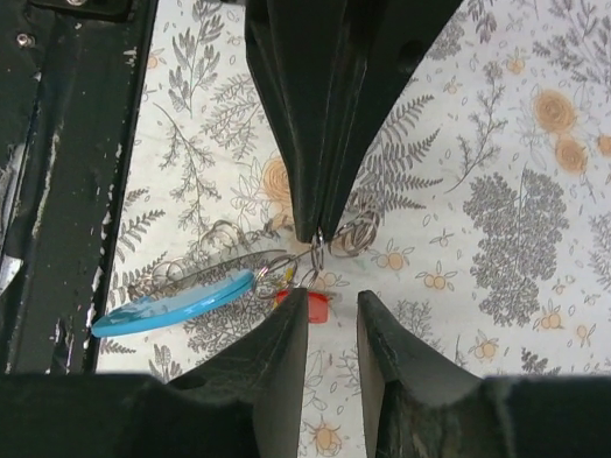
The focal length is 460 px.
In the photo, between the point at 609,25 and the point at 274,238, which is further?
the point at 609,25

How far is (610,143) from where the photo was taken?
37.6 centimetres

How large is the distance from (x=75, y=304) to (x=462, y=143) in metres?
0.305

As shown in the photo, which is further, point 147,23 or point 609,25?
point 609,25

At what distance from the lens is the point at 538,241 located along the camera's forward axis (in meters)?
0.347

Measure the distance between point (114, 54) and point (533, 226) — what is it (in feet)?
1.131

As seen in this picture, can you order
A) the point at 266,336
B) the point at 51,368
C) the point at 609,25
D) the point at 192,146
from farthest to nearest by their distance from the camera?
the point at 609,25, the point at 192,146, the point at 51,368, the point at 266,336

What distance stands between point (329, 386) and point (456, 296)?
0.113 m

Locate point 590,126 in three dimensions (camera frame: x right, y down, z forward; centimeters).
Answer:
(24.5, -8.9, 37.9)

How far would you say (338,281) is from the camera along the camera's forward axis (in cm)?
32.3

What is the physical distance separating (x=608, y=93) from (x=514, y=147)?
112 mm

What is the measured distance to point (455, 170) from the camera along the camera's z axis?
35.4cm

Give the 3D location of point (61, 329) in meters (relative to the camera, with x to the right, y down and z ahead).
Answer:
(-0.156, 0.064, 0.297)

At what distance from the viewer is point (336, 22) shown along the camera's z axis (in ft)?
0.364

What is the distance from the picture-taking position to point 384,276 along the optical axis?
0.328 m

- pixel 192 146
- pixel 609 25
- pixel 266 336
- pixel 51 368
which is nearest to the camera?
pixel 266 336

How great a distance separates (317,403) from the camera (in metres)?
0.301

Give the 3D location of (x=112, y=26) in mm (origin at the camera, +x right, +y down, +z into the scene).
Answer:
(-144, -152, 354)

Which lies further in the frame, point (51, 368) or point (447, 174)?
point (447, 174)

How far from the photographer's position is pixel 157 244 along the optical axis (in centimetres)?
31.8

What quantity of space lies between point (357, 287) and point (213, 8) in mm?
245

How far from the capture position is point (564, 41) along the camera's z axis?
0.398m

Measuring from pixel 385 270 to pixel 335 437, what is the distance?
0.119m
